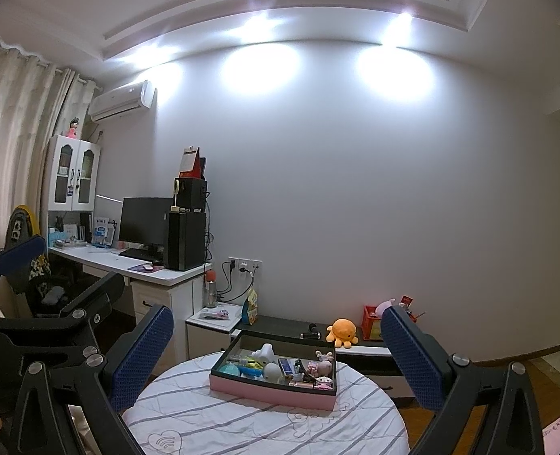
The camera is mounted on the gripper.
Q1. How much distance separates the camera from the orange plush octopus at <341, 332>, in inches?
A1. 50.4 in

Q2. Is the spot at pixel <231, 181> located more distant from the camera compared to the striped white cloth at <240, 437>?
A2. yep

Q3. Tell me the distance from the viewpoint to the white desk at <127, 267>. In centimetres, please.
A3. 133.0 cm

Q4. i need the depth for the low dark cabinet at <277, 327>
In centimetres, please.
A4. 147.6 cm

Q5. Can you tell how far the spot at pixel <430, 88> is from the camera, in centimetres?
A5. 141.1 cm

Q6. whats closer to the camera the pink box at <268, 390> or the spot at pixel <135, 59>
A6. the pink box at <268, 390>

